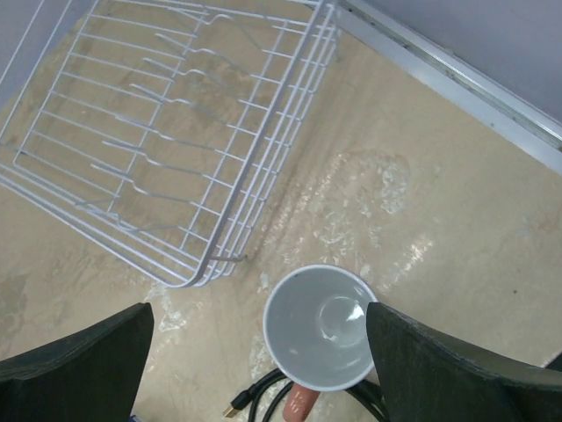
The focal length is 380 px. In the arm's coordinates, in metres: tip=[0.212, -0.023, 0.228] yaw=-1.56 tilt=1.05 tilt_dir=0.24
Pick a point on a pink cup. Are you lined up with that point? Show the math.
Pink cup: pixel (320, 328)
Going straight down, the gripper lands at: (348, 316)
Offset right in the image: about -0.025 m
Offset up in the image: about -0.011 m
Image right, in the arm's axes = (cos(yaw), sin(yaw)) = (cos(-1.56), sin(-1.56)) = (0.011, -1.000)
Image up, in the arm's axes = (-sin(yaw), cos(yaw)) = (1.000, 0.011)
Move = offset right * image right + offset up * image up = -0.025 * (0.011, -1.000) + (-0.011) * (1.000, 0.011) = (-0.011, 0.025) m
New position = tip + move = (0.212, -0.023) + (-0.011, 0.025) = (0.201, 0.002) m
Distance to move = sqrt((-0.011)^2 + 0.025^2) = 0.027 m
Lined up (within 0.02 m)? 0.027 >= 0.02, so no
